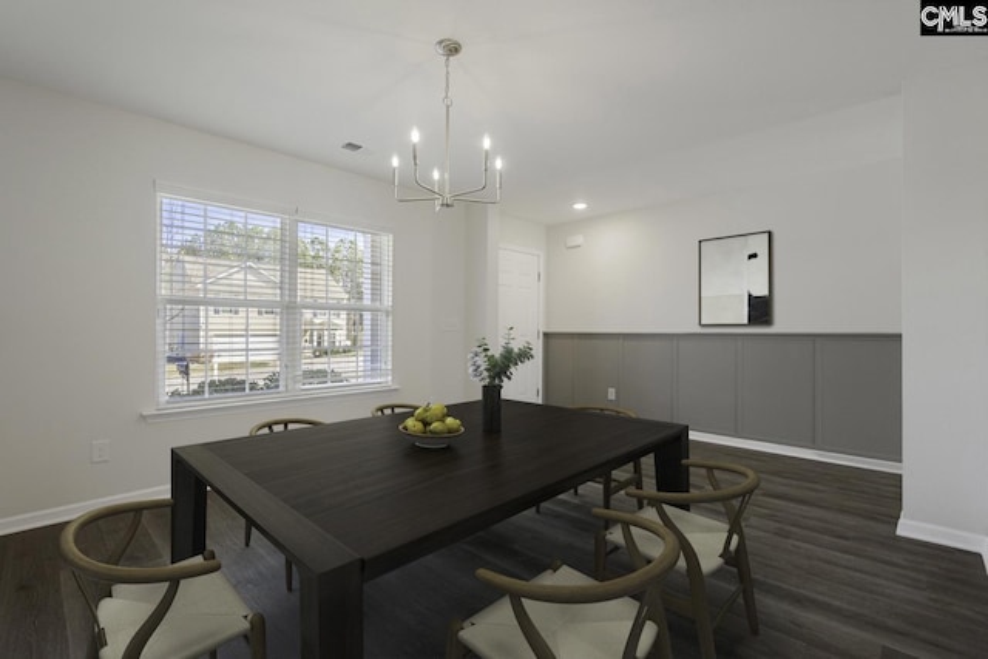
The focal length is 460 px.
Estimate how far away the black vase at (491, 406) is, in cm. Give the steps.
Endpoints: (491, 384), (491, 433)
Real size ≈ 23.4 cm
Apparent size = 433 - 384 = 49 px
Depth = focal length · real size / apparent size = 460 · 23.4 / 49 = 219.7 cm
